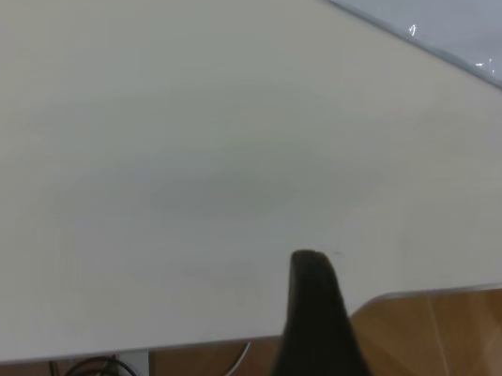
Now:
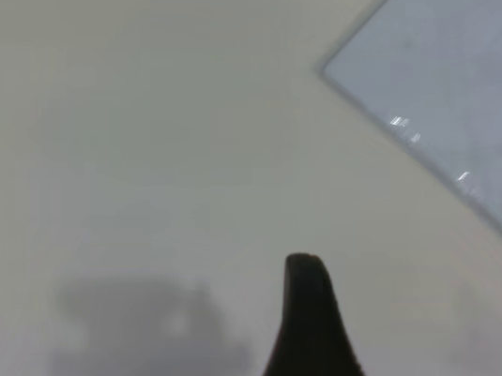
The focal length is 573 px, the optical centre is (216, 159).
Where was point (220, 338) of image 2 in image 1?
[262, 234]
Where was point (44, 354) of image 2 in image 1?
[86, 267]
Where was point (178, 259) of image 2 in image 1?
[210, 167]
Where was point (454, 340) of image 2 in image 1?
out of view
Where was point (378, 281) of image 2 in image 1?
[417, 164]
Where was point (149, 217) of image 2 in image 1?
[177, 134]
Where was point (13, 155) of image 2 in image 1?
[43, 98]
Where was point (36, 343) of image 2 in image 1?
[76, 258]
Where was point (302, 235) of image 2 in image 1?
[331, 133]
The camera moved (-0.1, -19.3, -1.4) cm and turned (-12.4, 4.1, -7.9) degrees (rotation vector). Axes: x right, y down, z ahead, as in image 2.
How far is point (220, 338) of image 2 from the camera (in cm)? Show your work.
Match in image 1: (262, 234)
Lens distortion: small
Corrected for the turn = (262, 234) rotated by (12.4, -4.1, 7.9) degrees = (219, 112)
Parallax in y = 112 - 338 = -226 px
Pixels from centre = 112 - 159 = -47 px
Depth = (focal length * move down - pixels from centre * move ahead) / parallax = (573 * (-19.3) - (-47) * (-1.4)) / (-226) = (-11058.9 - 65.8) / (-226) = -11124.7 / (-226) = 49.2 cm
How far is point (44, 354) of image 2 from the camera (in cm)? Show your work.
Match in image 1: (86, 267)
Lens distortion: small
Corrected for the turn = (86, 267) rotated by (12.4, -4.1, 7.9) degrees = (39, 121)
Parallax in y = 121 - 354 = -233 px
Pixels from centre = 121 - 159 = -38 px
Depth = (focal length * move down - pixels from centre * move ahead) / parallax = (573 * (-19.3) - (-38) * (-1.4)) / (-233) = (-11058.9 - 53.2) / (-233) = -11112.1 / (-233) = 47.7 cm
